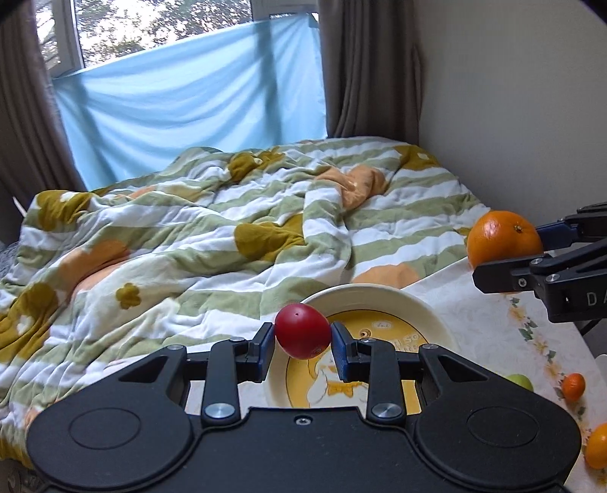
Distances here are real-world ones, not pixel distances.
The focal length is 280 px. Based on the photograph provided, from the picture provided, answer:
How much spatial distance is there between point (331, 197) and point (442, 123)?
730mm

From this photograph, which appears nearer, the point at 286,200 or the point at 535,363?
the point at 535,363

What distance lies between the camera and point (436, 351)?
3.59 inches

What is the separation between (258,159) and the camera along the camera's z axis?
1.029 meters

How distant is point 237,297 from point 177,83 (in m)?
1.084

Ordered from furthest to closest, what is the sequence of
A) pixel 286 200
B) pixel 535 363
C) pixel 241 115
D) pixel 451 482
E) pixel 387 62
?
pixel 241 115 → pixel 387 62 → pixel 286 200 → pixel 535 363 → pixel 451 482

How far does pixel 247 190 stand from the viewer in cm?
91.0

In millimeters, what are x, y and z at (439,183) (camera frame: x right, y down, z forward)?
(446, -267, 826)

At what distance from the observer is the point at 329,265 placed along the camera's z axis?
55.6 centimetres

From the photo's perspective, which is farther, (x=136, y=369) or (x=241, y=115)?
(x=241, y=115)

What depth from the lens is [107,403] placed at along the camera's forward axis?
0.177ft

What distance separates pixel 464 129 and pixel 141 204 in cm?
118.4

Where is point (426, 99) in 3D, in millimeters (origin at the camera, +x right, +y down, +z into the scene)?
(558, -749, 1032)

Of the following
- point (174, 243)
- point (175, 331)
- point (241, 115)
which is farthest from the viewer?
point (241, 115)

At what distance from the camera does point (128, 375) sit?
0.074 meters

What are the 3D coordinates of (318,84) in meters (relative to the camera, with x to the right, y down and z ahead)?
(0.073, -0.902, 1.208)

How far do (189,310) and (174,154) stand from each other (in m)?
0.991

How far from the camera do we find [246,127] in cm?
125.7

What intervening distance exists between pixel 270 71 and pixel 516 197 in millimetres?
1170

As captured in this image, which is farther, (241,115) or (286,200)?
(241,115)

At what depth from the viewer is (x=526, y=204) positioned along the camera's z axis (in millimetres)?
713

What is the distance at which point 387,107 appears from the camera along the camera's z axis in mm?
1180

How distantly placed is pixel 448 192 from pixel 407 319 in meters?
0.661
